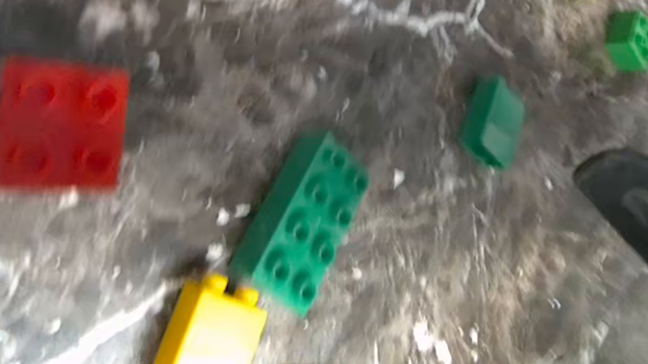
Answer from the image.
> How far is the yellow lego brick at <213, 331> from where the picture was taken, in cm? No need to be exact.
Maybe 19 cm.
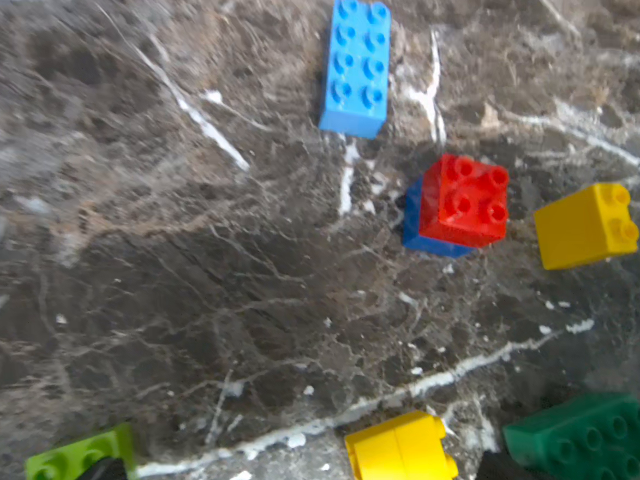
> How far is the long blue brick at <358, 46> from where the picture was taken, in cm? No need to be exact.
Maybe 19 cm.
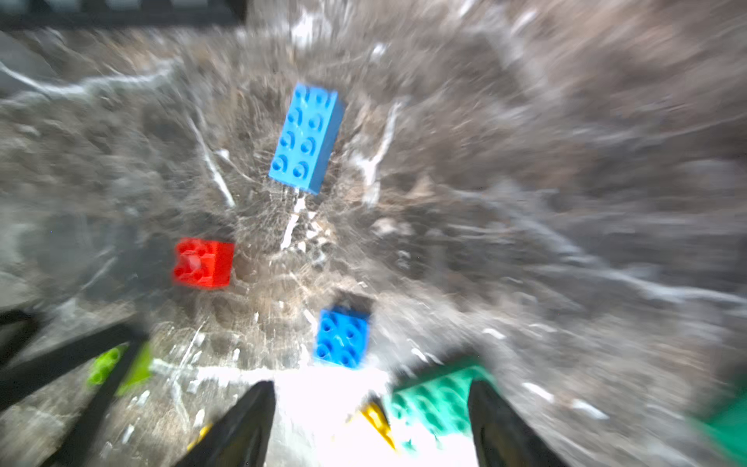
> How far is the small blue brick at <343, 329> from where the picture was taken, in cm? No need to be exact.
Maybe 17 cm.
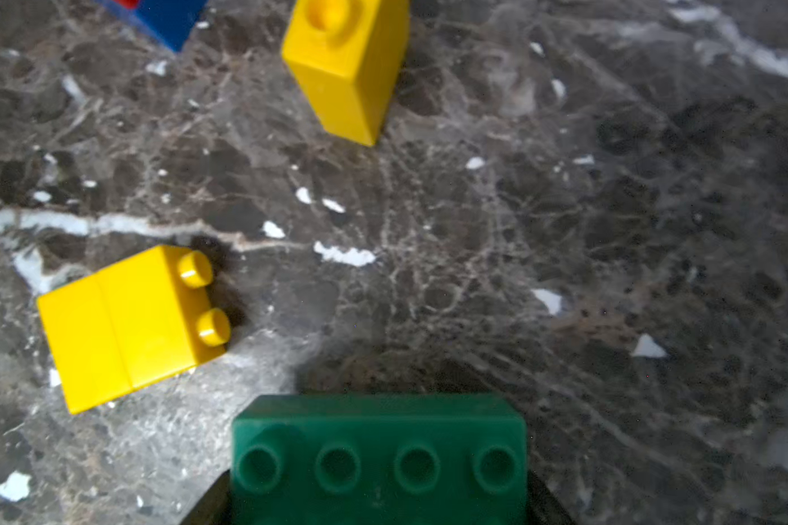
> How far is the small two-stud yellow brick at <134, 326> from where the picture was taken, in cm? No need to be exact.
Maybe 10 cm.
